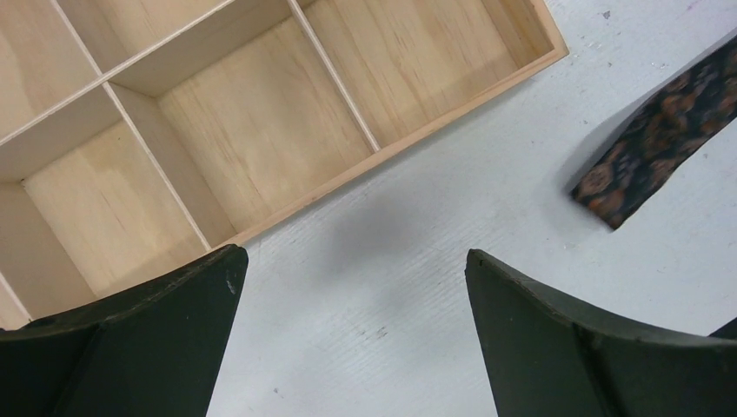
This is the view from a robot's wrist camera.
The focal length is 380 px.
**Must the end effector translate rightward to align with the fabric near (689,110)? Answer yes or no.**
Yes

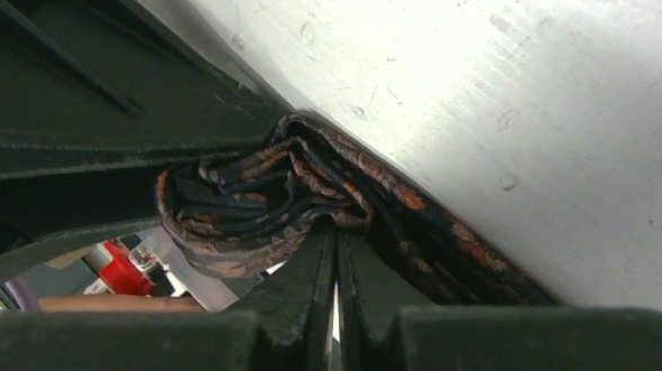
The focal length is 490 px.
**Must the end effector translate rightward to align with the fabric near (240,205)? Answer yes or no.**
No

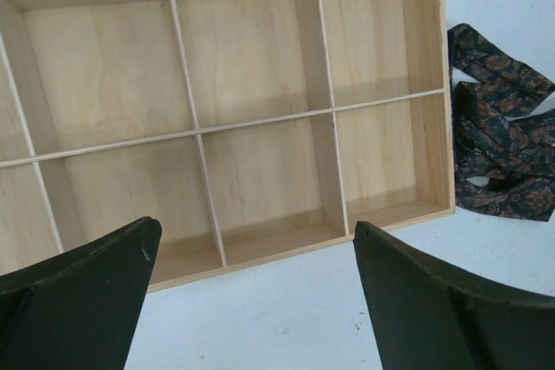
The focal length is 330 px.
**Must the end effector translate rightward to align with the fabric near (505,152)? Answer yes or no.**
Yes

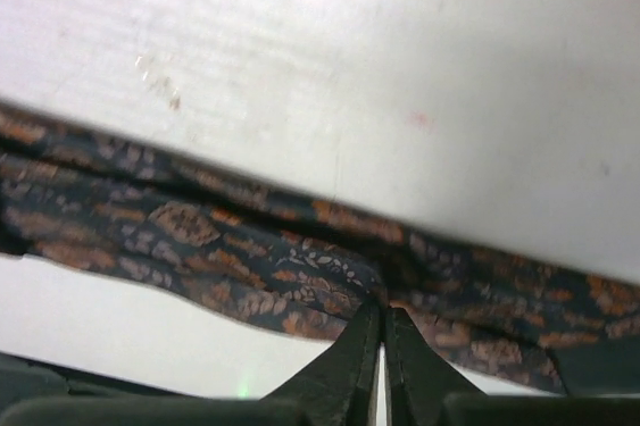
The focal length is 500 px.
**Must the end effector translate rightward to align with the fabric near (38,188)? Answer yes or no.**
No

